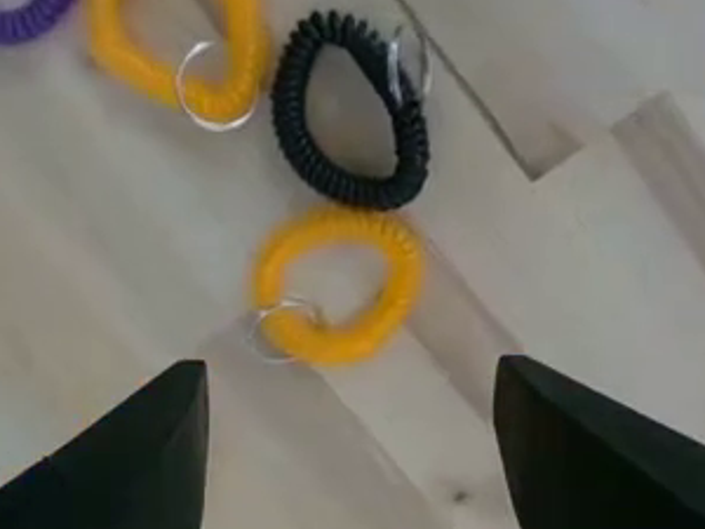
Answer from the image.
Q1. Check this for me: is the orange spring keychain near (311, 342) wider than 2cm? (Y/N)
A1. Y

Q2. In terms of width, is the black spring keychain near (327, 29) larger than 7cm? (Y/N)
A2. N

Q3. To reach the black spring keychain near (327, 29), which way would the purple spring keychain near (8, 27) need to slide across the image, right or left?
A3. right

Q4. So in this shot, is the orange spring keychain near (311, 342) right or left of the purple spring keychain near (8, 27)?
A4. right

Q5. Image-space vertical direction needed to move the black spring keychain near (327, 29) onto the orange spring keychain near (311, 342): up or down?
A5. down

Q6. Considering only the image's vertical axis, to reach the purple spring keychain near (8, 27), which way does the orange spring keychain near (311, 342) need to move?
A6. up

